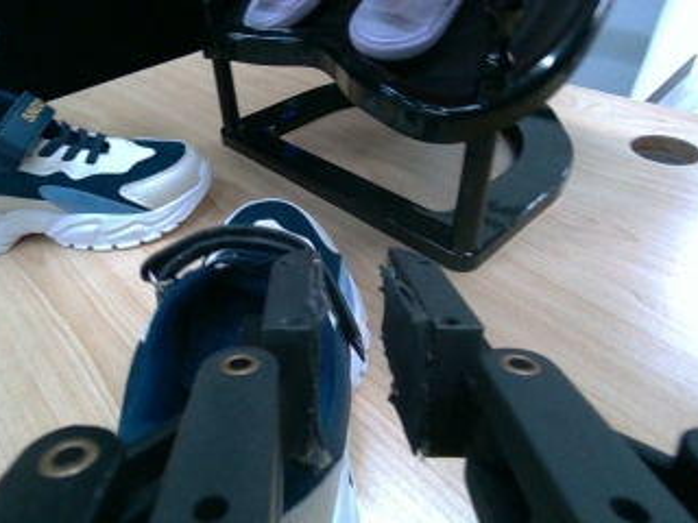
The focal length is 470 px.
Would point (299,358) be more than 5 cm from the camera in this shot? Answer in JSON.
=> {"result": true}
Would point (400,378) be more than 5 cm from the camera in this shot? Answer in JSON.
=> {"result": true}
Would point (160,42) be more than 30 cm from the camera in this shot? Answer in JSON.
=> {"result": true}
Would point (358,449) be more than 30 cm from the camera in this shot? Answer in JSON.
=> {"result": false}
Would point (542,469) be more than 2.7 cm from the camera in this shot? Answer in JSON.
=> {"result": true}
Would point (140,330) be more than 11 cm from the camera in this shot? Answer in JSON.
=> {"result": true}
